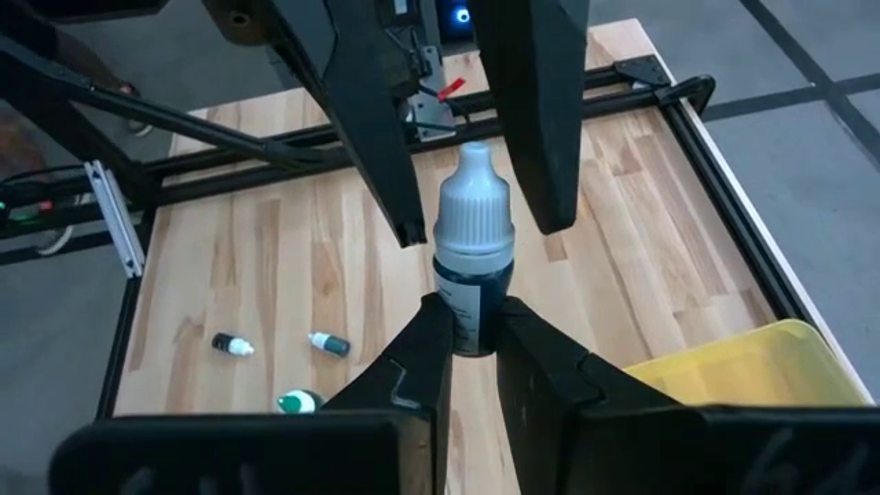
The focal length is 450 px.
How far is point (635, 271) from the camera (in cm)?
50.1
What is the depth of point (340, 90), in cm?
8.2
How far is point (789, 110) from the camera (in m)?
1.625
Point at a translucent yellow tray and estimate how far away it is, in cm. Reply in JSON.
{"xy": [772, 366], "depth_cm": 43.2}
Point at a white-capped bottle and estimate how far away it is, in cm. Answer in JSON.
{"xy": [475, 227], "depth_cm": 8.9}
